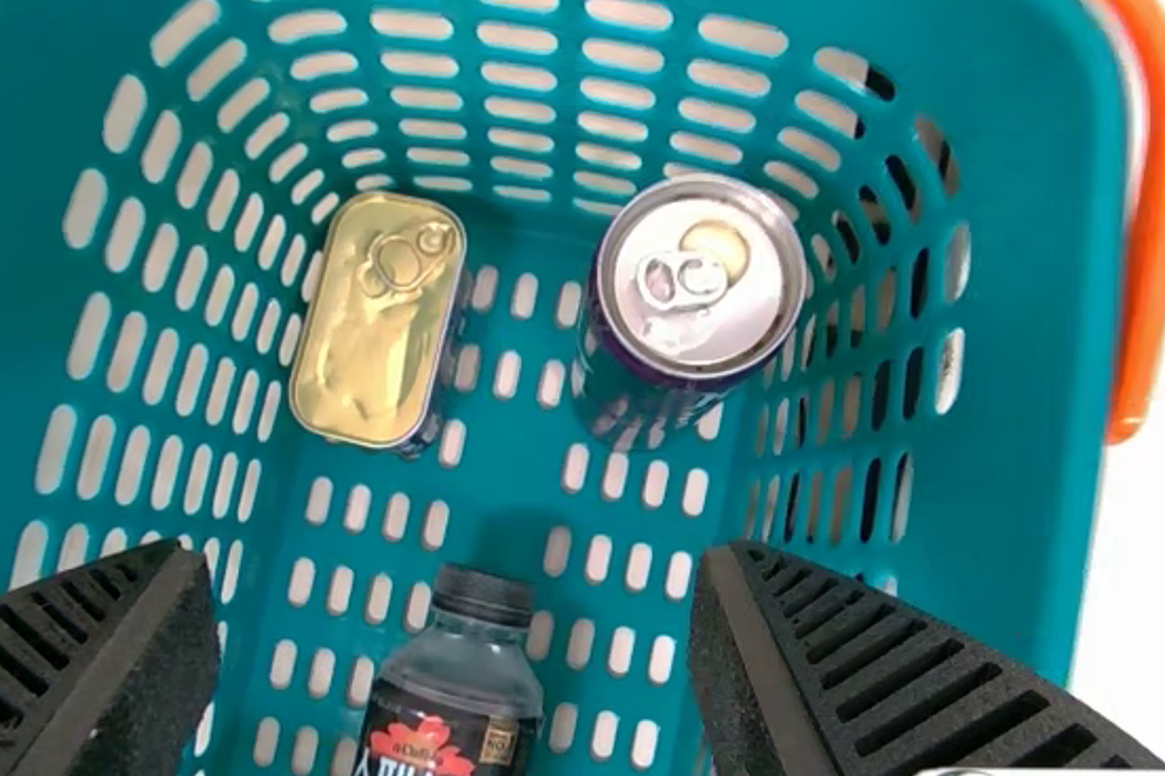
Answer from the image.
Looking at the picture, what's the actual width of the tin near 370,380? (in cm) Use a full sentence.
The span of the tin near 370,380 from edge to edge is 5.9cm.
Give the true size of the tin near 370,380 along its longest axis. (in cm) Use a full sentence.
From one end to the other, the tin near 370,380 is roughly 10.1cm.
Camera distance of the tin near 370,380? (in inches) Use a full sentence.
The tin near 370,380 has a depth from the camera of 12.7in.
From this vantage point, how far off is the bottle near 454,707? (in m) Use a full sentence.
Looking through the camera, the bottle near 454,707 is about 0.294m away.
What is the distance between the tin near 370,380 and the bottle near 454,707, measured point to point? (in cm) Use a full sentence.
distance from the tin near 370,380 to the bottle near 454,707 is roughly 12.9cm
